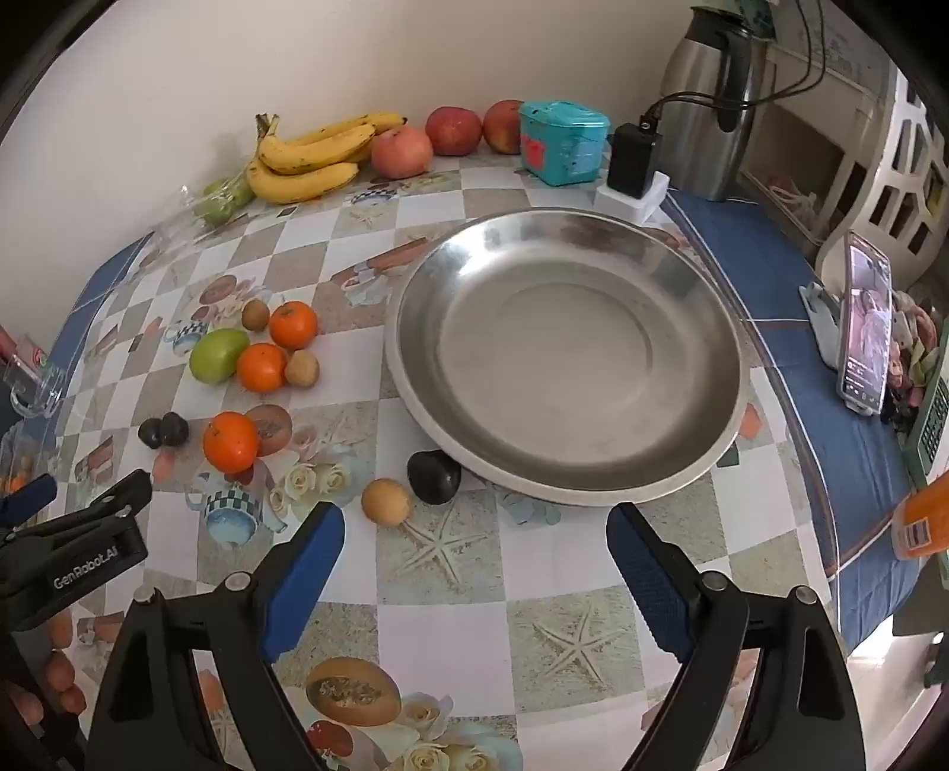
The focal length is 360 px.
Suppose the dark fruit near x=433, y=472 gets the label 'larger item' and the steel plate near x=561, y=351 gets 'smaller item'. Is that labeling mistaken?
Yes.
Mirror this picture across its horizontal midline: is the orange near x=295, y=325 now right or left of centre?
Left.
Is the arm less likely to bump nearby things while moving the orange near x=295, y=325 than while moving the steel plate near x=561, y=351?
Yes.
